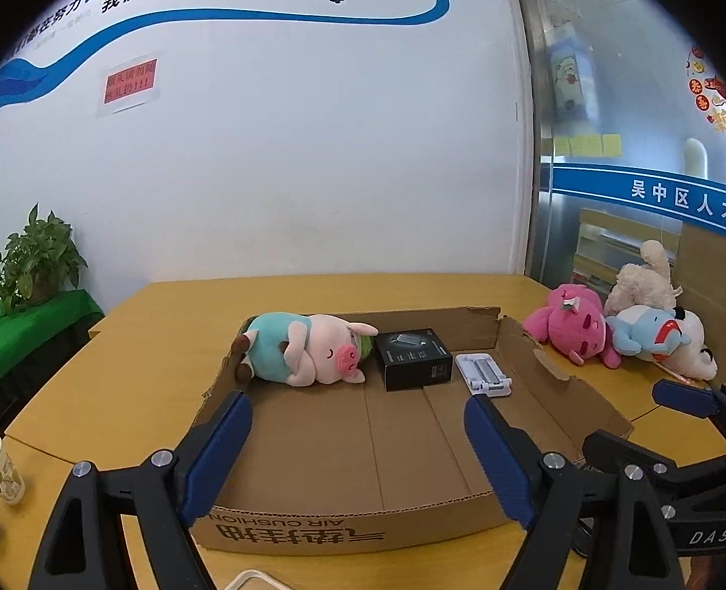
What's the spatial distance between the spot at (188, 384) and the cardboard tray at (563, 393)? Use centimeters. approximately 54.1 cm
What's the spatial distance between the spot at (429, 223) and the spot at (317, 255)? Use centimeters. approximately 37.7 cm
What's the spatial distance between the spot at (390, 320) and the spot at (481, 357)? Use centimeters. approximately 16.0 cm
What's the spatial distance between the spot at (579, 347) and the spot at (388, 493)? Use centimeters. approximately 44.0 cm
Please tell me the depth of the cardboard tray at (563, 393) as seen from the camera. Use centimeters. approximately 33.7 cm
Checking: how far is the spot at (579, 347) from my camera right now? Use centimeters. approximately 46.8 cm
